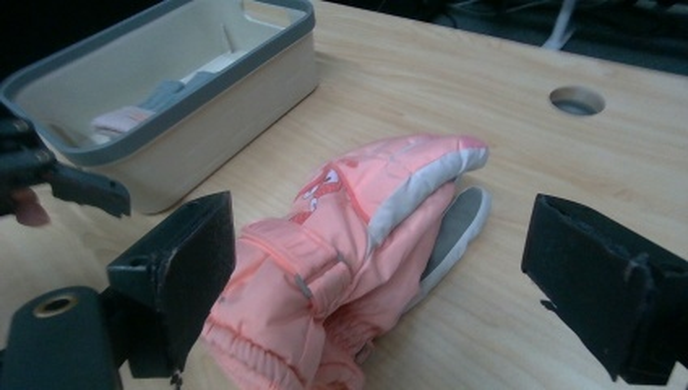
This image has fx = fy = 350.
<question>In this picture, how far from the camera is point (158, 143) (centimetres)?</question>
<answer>Around 27.8 cm.</answer>
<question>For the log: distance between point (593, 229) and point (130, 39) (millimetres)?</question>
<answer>Around 473 mm.</answer>
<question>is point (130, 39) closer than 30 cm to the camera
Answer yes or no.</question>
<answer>No.</answer>
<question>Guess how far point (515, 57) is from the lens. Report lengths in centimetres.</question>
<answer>Around 41.4 cm.</answer>
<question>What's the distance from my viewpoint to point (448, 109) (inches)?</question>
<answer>Around 14.5 in.</answer>
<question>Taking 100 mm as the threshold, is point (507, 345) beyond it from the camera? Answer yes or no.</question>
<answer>Yes.</answer>
